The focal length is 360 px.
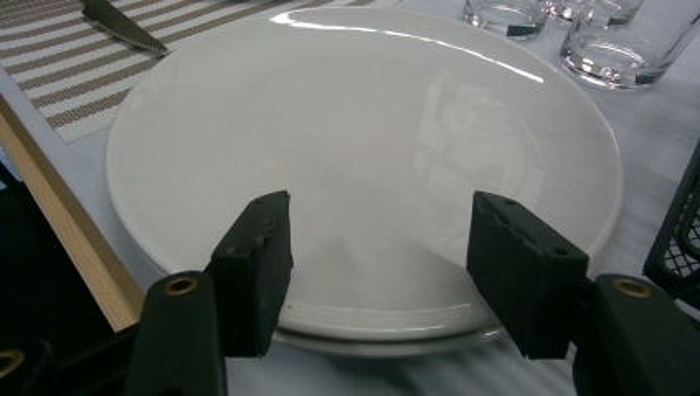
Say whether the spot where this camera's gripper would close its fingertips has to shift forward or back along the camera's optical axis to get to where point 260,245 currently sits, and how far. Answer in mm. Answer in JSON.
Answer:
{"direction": "back", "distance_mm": 40}

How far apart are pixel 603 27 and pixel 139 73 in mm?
262

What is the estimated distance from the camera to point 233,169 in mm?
151

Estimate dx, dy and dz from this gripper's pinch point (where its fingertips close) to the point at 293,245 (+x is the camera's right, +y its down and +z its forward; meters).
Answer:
(-0.029, 0.010, 0.016)

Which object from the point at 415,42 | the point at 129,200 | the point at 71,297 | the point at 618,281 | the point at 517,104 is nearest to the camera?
the point at 618,281

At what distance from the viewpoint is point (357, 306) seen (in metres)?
0.11

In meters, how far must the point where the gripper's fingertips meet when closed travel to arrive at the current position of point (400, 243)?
0.02

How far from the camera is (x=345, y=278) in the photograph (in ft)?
0.39

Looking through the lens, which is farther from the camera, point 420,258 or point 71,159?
point 71,159

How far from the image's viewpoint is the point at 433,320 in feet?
0.30

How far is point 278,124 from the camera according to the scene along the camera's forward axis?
17.3 centimetres

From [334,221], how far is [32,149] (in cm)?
17.0

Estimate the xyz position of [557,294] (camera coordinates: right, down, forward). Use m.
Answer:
(0.037, 0.017, 0.063)

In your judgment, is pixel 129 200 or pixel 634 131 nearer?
pixel 129 200

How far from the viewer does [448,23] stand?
0.672 ft

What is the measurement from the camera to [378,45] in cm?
21.2

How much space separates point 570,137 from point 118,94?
0.23 m

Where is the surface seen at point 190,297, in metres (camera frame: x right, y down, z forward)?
(-0.028, 0.017, 0.062)

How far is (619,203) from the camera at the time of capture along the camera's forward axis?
4.76 inches

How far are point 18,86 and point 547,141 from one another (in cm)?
27.4

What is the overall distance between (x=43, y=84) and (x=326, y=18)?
0.16 metres

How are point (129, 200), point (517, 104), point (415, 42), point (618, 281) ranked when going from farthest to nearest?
point (415, 42) > point (517, 104) > point (129, 200) > point (618, 281)

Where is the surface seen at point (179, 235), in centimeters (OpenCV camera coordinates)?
(-5.6, 1.2, 11.7)

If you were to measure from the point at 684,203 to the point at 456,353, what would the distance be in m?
0.08

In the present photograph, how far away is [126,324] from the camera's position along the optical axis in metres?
0.13

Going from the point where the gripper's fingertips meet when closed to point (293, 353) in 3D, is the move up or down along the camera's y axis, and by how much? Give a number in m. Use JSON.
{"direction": "down", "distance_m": 0.041}
